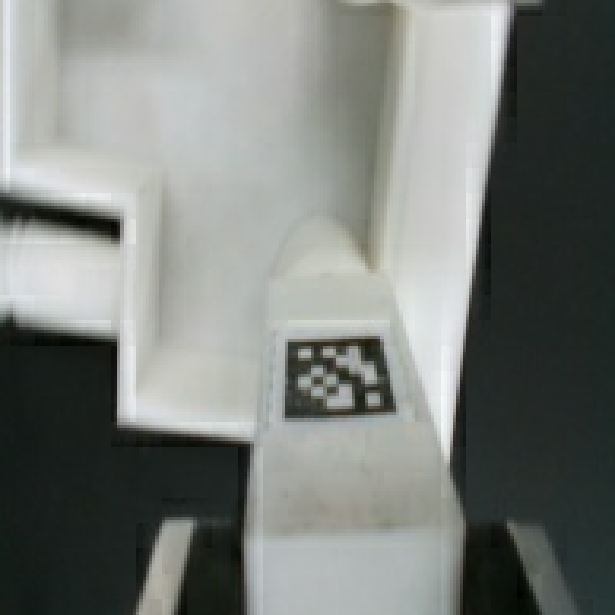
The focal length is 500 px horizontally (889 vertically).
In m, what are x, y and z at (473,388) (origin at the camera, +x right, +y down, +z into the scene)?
(0.056, 0.015, 0.168)

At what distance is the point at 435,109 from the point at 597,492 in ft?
0.354

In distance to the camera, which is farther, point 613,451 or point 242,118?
point 613,451

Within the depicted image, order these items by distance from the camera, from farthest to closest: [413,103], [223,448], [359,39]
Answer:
1. [223,448]
2. [359,39]
3. [413,103]

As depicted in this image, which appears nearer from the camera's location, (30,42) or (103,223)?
(30,42)

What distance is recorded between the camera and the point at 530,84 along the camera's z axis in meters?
0.153

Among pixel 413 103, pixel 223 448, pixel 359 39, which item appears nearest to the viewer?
pixel 413 103

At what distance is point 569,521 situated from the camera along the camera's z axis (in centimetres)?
17.7

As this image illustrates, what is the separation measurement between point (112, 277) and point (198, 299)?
0.027 metres

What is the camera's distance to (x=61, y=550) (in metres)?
0.176

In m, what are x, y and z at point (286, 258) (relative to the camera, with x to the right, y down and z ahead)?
(-0.006, -0.008, 0.153)

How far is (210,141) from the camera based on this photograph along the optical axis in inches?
6.00

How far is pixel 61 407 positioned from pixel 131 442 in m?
0.023

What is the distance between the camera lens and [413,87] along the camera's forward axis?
125 mm

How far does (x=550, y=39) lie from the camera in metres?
0.151

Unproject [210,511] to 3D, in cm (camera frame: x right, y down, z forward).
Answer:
(-3.3, 4.0, 17.4)

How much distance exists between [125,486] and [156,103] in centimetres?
7.4

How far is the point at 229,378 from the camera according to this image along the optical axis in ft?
0.500

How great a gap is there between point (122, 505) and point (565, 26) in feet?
0.548

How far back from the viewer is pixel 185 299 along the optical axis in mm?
160

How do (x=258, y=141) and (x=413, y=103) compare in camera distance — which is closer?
(x=413, y=103)

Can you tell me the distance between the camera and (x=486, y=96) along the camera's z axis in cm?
12.4

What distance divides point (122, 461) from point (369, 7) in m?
0.115
